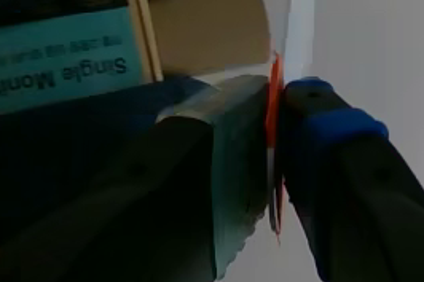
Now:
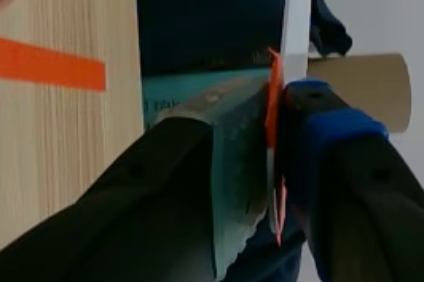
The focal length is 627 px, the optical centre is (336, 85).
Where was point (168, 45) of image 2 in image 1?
out of view
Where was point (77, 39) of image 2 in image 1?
out of view
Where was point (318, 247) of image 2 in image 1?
on the gripper
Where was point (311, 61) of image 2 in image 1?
out of view
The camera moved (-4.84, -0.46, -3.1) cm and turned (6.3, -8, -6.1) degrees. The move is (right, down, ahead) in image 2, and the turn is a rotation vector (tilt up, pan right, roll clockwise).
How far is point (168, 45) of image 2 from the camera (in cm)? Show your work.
In image 1: out of view, so can't triangulate
Depth by eye ~ 51.3 cm
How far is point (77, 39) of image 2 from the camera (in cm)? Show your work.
In image 1: out of view, so can't triangulate
Depth by eye ~ 37.0 cm
